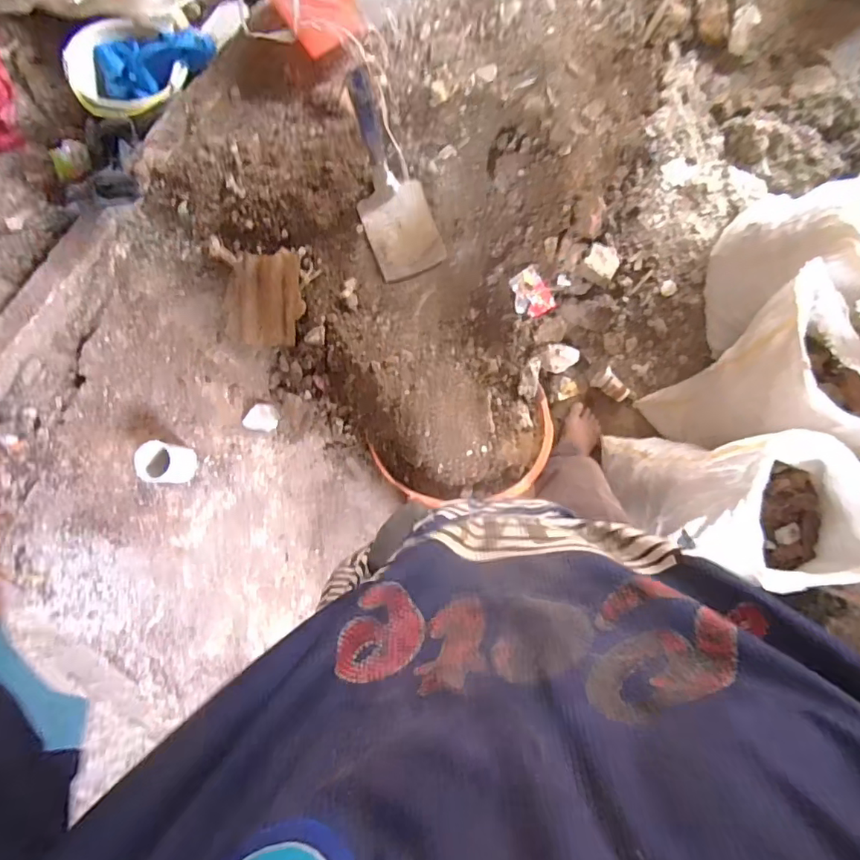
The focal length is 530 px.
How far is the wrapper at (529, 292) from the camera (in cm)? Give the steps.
Edges: (515, 275), (544, 315)
Physical size ≈ 12.3 cm
Size in pixels = √((544 - 515)² + (315 - 275)²) = 49 px
Depth = focal length × physical size / size in pixels = 530 × 12.3 / 49 = 133.0 cm
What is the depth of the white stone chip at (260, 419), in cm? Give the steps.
Edges: (241, 421), (279, 421)
Physical size ≈ 10.1 cm
Size in pixels = 279 - 241 = 38 px
Depth = focal length × physical size / size in pixels = 530 × 10.1 / 38 = 140.9 cm
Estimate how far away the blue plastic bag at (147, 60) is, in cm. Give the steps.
Edges: (95, 68), (216, 52)
Physical size ≈ 29.5 cm
Size in pixels = √((216 - 95)² + (68 - 52)²) = 122 px
Depth = focal length × physical size / size in pixels = 530 × 29.5 / 122 = 128.2 cm
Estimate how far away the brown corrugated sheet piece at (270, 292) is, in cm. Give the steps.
Edges: (266, 254), (266, 349)
Physical size ≈ 24.6 cm
Size in pixels = 349 - 254 = 95 px
Depth = focal length × physical size / size in pixels = 530 × 24.6 / 95 = 137.2 cm
